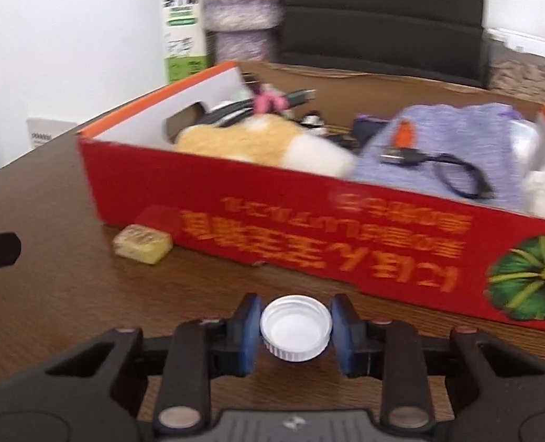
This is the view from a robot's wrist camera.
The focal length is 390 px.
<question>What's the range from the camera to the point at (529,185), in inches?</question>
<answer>8.2 inches</answer>
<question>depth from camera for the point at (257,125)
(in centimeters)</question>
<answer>26.2 centimeters</answer>
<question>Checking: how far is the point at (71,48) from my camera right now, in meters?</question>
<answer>0.819 meters</answer>
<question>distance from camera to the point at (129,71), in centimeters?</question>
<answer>77.0 centimeters</answer>
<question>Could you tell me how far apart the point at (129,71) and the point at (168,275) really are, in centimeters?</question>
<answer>69.7 centimeters</answer>
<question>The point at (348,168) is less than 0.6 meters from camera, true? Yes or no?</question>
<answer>yes</answer>
